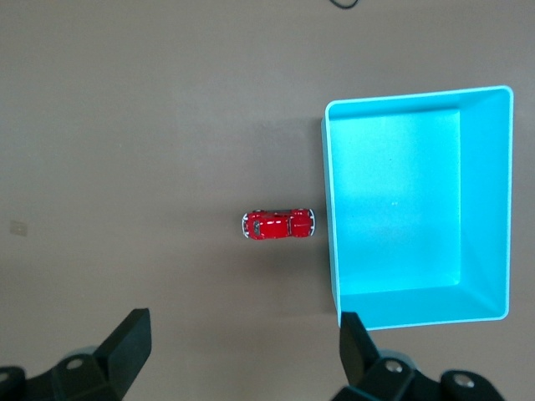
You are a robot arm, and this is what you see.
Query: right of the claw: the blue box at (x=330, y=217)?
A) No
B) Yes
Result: B
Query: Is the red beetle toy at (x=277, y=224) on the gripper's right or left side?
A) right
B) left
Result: A
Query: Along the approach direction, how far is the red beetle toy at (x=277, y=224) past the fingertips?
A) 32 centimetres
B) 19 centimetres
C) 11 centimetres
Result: A
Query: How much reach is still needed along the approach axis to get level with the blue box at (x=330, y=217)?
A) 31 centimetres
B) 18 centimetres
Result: A
